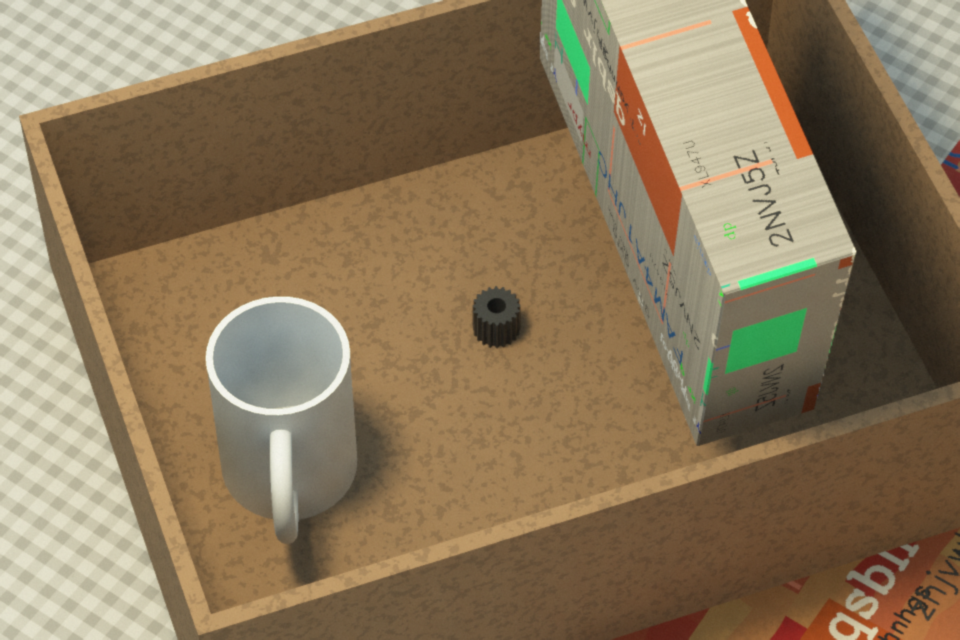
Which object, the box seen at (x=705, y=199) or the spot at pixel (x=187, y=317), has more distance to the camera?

the spot at pixel (x=187, y=317)

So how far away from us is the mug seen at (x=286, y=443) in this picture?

1.31m

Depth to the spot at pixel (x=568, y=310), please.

1.45m

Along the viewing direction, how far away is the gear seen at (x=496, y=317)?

1.42m

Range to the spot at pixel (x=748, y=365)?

1.25m

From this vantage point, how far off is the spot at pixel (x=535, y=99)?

1.49m

